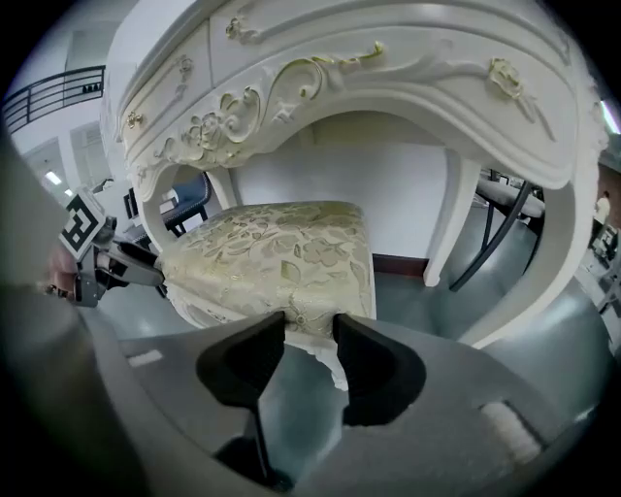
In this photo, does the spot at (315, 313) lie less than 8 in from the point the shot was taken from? Yes
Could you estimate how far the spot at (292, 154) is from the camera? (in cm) 48.5 cm
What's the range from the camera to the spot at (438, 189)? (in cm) 38.1 cm
